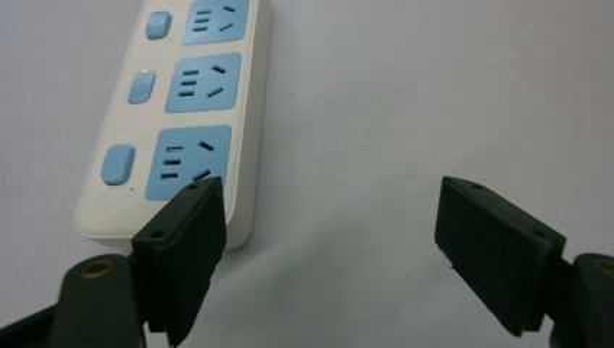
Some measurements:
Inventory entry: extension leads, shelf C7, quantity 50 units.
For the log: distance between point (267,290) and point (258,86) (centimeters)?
Close to 9.8 centimetres.

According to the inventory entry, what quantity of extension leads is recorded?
The recorded quantity is 50 units.

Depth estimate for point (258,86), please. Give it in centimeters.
Point (258,86) sits about 15.9 centimetres away.

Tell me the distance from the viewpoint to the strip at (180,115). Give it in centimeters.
Estimated at 14.4 centimetres.

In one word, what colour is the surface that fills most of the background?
White

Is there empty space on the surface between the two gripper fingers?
Yes, the surface between the fingers is clear.

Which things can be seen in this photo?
A power strip on a plain pale surface, with two dark gripper fingers at the edges.

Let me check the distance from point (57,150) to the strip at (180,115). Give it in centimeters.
9.9 centimetres or so.

